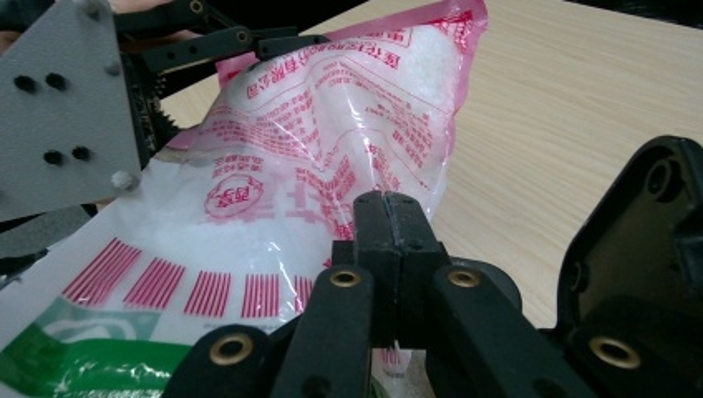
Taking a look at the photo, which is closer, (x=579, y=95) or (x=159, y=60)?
(x=159, y=60)

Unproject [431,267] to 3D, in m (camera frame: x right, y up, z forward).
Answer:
(0.018, -0.015, 0.080)

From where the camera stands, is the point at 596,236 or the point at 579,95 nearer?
the point at 596,236

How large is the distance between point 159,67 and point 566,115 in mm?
324

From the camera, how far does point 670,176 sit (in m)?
0.065

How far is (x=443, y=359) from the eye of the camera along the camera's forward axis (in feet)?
0.233

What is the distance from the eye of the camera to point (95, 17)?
0.098m

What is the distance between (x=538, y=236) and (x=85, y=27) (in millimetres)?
262

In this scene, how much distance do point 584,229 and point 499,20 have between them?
455 mm

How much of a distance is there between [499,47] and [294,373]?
456mm

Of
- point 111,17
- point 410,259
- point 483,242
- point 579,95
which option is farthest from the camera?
point 579,95

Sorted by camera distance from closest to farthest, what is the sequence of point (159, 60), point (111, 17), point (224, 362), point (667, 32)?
point (224, 362), point (111, 17), point (159, 60), point (667, 32)

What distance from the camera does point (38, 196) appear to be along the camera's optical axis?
0.343 ft

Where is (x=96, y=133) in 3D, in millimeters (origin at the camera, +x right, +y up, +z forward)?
(-77, 20, 108)

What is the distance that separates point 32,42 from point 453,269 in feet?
0.390

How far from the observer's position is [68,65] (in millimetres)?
98

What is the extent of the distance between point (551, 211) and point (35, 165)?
284 mm

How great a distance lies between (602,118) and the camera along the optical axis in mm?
312

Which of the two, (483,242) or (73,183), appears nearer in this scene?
(73,183)

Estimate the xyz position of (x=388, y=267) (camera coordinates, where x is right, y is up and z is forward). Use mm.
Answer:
(8, -16, 81)

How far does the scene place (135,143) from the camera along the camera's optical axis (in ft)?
0.382

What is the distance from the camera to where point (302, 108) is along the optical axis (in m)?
0.163

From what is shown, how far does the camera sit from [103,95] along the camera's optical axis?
0.106 metres
